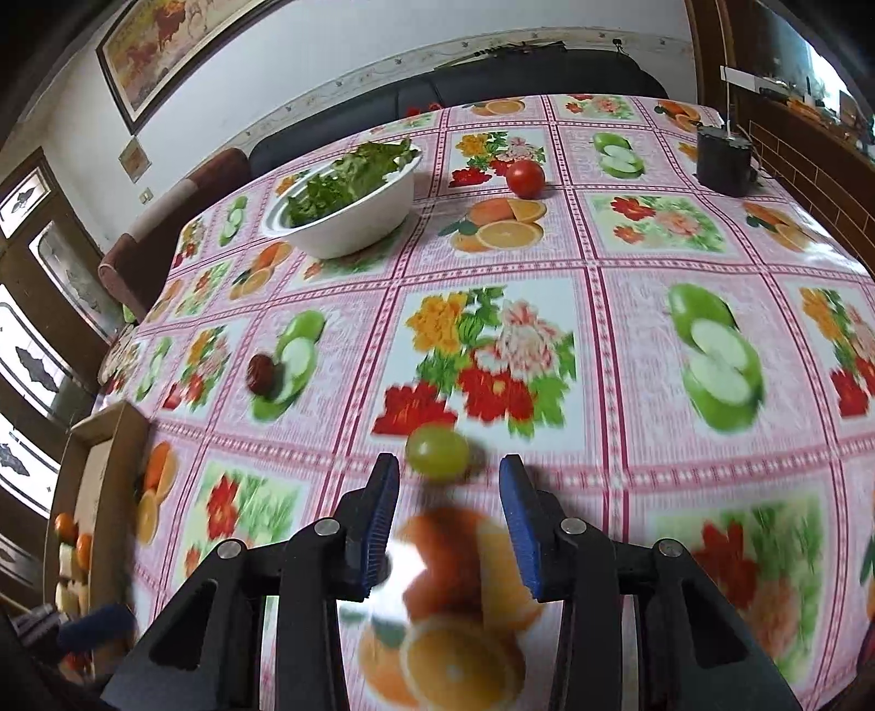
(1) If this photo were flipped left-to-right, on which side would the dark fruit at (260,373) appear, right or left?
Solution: Right
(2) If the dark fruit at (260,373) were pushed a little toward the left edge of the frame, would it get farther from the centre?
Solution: Yes
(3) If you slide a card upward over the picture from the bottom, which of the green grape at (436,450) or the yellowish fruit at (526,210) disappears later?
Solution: The yellowish fruit
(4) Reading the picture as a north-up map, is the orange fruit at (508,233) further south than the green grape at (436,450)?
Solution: No
